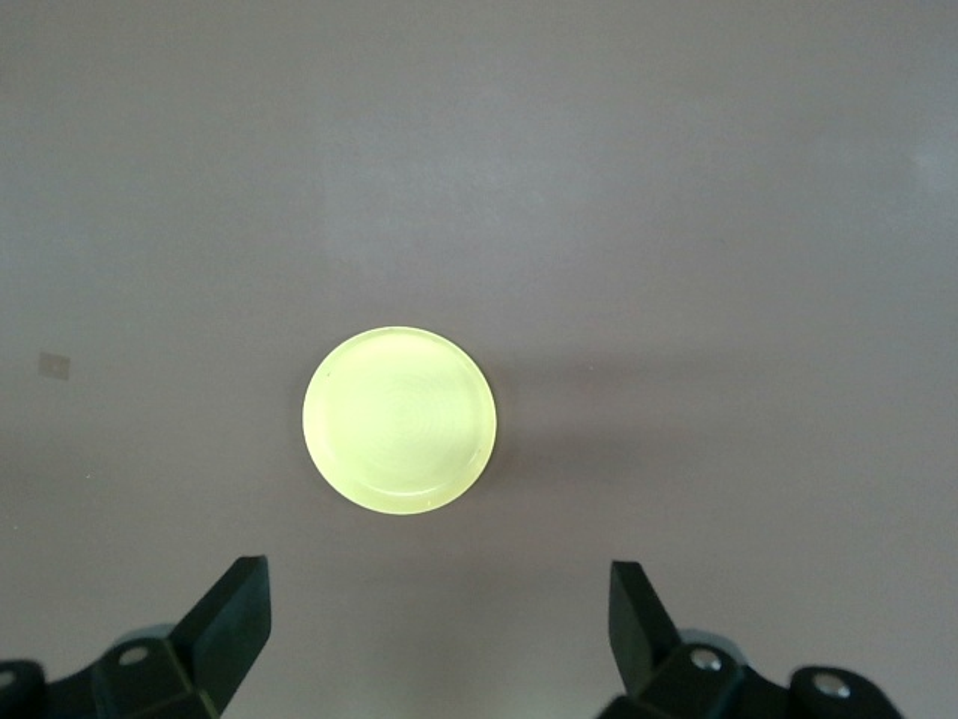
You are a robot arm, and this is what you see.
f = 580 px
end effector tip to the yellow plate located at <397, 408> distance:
41.0 cm
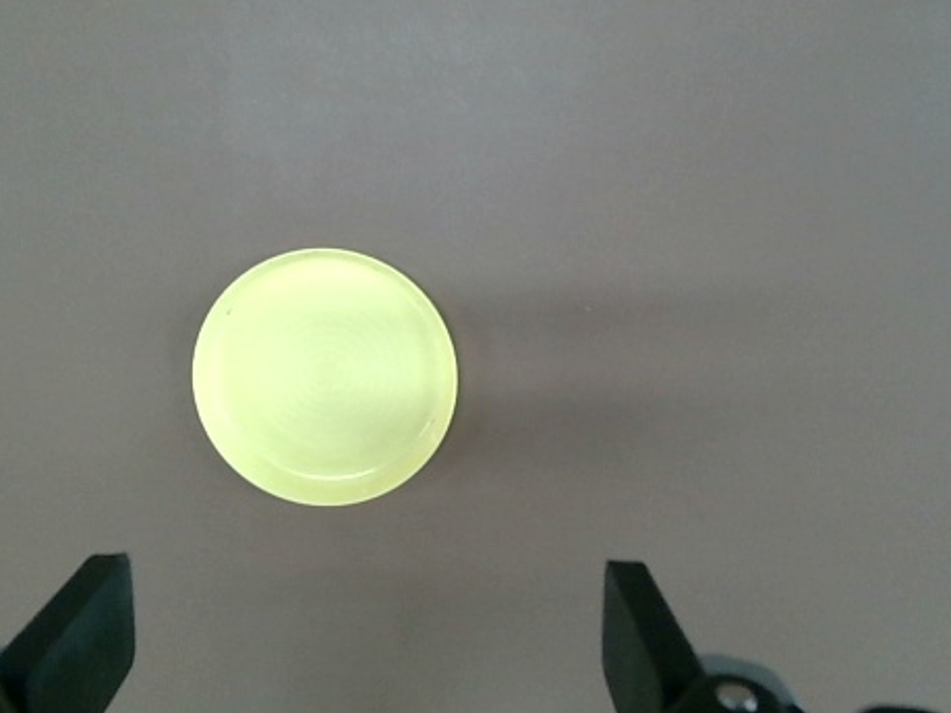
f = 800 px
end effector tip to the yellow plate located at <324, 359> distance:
41.4 cm
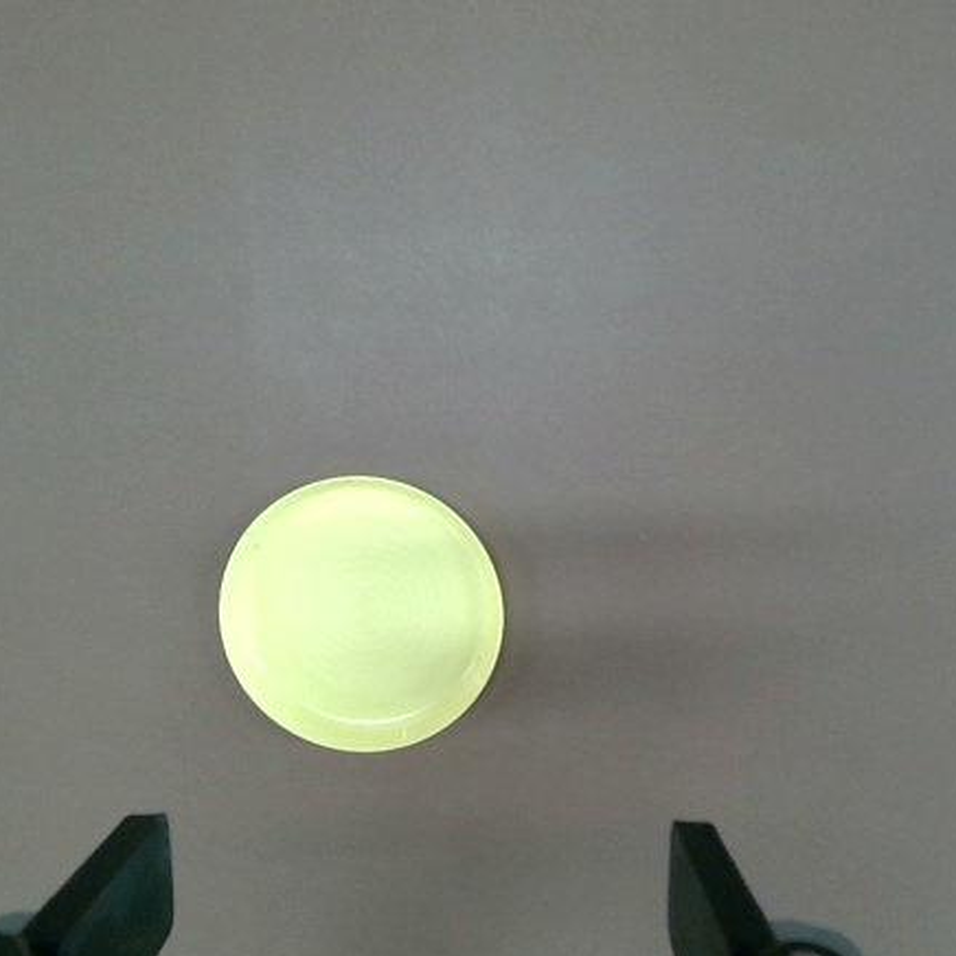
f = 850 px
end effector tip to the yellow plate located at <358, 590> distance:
40.8 cm
